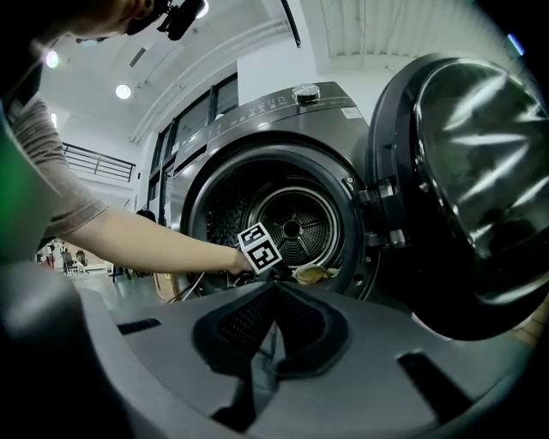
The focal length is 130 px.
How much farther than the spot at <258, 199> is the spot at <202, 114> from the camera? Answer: 1.675 meters
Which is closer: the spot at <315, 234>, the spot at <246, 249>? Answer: the spot at <246, 249>
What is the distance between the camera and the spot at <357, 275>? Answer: 0.193 meters
